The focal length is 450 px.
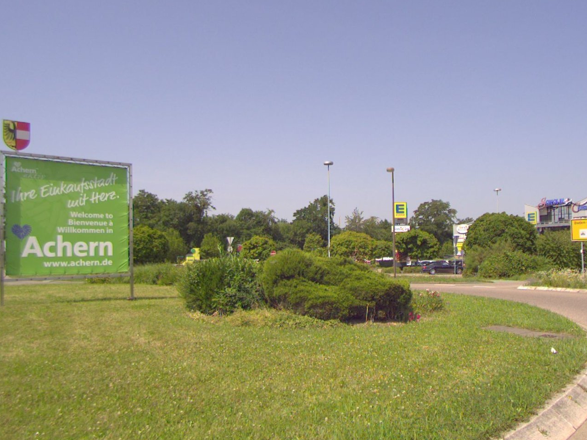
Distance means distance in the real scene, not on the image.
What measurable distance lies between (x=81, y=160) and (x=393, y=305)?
792cm

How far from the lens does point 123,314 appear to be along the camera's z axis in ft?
28.0

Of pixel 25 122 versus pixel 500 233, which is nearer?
pixel 25 122

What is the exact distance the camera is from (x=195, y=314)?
929 centimetres

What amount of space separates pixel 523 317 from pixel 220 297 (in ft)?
20.8

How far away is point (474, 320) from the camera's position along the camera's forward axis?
27.9 feet

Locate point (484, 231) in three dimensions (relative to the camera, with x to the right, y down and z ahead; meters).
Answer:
(16.40, 0.97, 37.73)

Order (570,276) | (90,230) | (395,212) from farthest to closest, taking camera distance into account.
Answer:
(395,212) > (570,276) > (90,230)

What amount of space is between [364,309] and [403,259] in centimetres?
4868

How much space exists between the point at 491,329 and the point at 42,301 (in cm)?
915

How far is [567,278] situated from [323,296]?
19.7 metres

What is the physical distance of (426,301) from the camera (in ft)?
33.8

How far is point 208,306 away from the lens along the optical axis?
387 inches

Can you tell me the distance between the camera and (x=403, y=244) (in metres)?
53.8

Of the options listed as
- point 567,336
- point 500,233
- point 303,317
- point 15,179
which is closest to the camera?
point 567,336

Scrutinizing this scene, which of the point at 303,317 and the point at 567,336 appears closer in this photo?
the point at 567,336

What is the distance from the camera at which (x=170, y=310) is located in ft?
29.8

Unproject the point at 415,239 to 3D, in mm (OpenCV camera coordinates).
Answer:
(14721, 2254, 53425)

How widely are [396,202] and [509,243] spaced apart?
66.2 ft

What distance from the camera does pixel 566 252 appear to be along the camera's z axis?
35211 millimetres

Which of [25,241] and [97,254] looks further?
[97,254]

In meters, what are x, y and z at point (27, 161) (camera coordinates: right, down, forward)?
(-5.85, -1.22, 10.47)

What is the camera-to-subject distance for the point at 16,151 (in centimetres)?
1030
